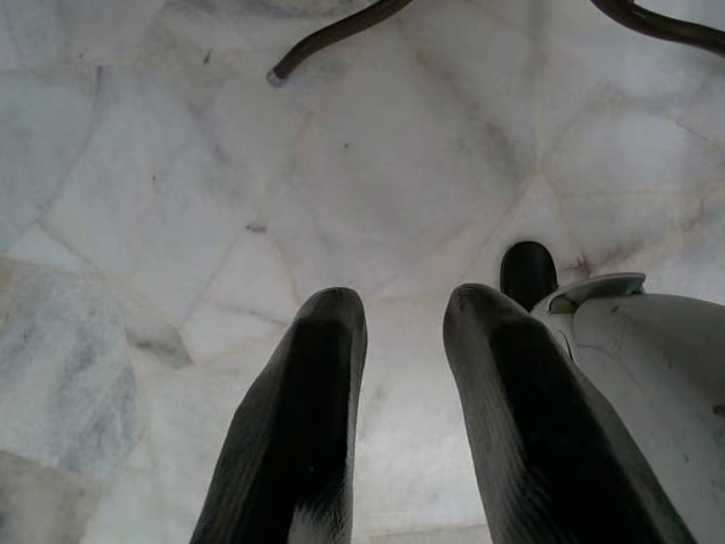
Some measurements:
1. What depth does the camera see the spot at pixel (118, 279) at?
Approximately 798 millimeters.
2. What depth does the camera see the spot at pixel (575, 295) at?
Approximately 413 millimeters.
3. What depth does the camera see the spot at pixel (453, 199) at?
Approximately 677 millimeters.
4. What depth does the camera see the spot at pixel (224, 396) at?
Approximately 753 millimeters.
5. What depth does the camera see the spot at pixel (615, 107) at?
Approximately 643 millimeters.
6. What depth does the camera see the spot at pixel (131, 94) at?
Approximately 814 millimeters.
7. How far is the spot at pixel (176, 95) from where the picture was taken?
Approximately 783 millimeters.
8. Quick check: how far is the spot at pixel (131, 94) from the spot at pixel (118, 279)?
Approximately 315 millimeters.
